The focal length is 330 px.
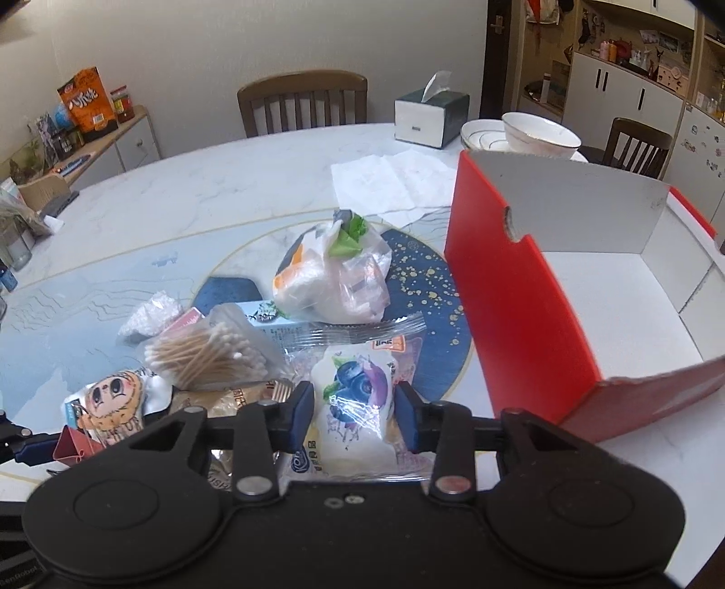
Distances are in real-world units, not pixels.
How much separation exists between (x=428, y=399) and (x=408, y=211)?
0.22 meters

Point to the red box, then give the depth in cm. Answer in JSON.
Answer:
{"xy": [521, 308], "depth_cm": 16.6}

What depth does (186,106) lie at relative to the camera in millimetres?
943

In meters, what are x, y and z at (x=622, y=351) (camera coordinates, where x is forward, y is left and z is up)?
(0.225, -0.233, -0.037)

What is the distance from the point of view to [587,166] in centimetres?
23.5

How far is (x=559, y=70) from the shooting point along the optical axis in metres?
1.75

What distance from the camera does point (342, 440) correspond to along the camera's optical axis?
5.18 inches

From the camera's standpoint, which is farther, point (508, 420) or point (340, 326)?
point (340, 326)

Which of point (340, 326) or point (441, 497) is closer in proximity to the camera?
point (441, 497)

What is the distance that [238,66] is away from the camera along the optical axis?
0.88 metres

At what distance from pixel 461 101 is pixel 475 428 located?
0.58 meters

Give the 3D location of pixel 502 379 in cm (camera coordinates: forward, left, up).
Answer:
(19.3, -9.1, -4.3)

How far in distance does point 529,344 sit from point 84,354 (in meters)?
0.36

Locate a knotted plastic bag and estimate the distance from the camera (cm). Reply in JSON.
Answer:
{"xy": [335, 281], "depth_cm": 21.4}

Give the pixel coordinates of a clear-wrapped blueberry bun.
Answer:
(358, 399)

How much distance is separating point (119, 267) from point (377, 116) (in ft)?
3.64

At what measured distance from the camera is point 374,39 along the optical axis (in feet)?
2.92

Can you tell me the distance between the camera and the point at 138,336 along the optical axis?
0.848ft

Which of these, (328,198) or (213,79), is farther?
(213,79)

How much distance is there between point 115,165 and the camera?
2.382 feet
